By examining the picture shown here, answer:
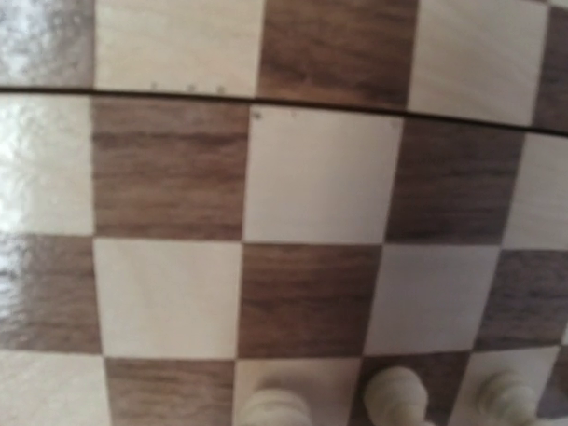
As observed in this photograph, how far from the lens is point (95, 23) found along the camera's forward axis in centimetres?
8.0

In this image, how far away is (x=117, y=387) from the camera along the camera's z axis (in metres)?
0.106

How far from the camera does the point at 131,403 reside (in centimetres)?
10.8

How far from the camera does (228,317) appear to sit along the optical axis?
10.3 cm

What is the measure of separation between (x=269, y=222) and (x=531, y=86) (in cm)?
6.5

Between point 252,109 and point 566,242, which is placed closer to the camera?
point 252,109

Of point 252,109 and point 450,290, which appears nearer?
point 252,109

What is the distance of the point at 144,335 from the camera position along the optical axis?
102 mm

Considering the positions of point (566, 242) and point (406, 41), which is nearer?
point (406, 41)

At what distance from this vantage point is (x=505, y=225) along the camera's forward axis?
10.6 cm

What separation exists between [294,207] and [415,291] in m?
0.036

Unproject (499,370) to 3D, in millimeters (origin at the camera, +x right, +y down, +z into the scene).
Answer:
(60, 44, 122)

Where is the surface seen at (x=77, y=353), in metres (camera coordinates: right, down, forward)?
(-0.047, 0.032, 0.101)

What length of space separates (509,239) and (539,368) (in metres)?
0.047

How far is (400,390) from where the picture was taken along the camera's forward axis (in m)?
0.109

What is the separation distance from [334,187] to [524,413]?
0.079 m

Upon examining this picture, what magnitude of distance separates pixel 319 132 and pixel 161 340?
0.057 metres

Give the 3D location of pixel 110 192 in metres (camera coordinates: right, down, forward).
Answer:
(-0.034, -0.004, 0.090)

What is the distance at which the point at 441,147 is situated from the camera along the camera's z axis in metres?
0.097

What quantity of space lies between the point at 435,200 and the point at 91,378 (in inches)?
3.49

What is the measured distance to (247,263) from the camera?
0.100m
